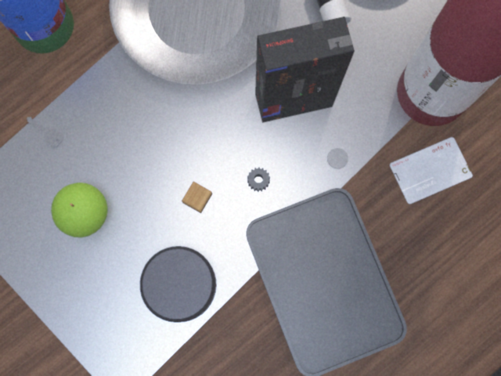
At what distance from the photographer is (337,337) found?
78.1 cm

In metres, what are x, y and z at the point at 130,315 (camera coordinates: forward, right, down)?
(0.788, -0.138, 0.147)

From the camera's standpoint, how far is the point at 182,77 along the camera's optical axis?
0.82 m

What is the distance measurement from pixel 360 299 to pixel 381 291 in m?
0.03

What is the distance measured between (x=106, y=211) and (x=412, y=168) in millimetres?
364

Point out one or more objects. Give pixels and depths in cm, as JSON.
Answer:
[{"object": "tray", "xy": [325, 282], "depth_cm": 79.2}, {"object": "box", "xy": [301, 68], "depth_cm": 67.5}]

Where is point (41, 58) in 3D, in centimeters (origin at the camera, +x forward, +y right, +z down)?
(84.7, -25.9, -16.0)

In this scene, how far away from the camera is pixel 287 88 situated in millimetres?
726

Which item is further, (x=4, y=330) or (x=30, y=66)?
(x=30, y=66)

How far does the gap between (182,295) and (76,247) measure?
5.71 inches

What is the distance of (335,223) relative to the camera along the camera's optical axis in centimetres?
80.6

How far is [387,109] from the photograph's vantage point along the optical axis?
836 millimetres

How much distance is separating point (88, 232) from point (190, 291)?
5.25 inches

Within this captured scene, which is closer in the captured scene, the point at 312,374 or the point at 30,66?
the point at 312,374

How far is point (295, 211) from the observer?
808 mm

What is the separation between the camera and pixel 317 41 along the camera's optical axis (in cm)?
66.3

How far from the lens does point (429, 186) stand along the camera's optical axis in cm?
81.7

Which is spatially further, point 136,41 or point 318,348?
point 136,41
